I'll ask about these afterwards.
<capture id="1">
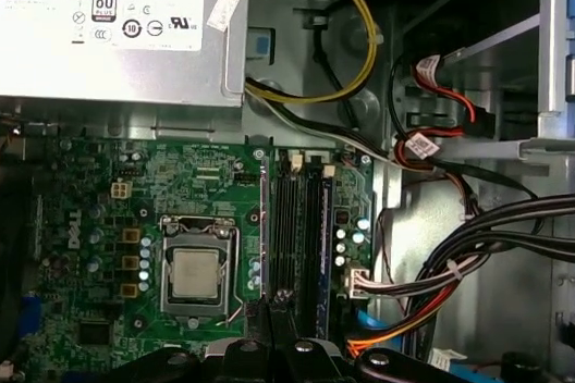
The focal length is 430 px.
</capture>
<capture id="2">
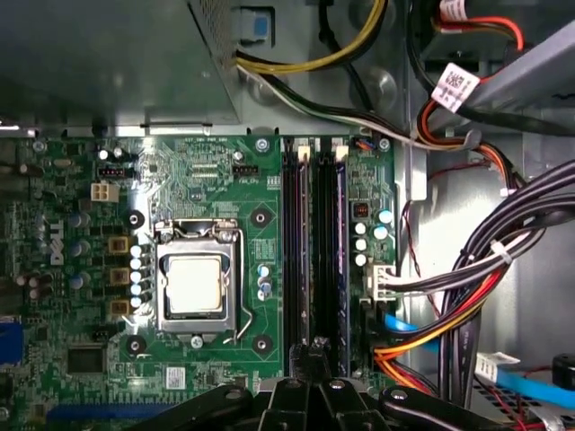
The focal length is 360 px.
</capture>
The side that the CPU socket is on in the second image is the left.
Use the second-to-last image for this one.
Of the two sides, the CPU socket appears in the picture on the left.
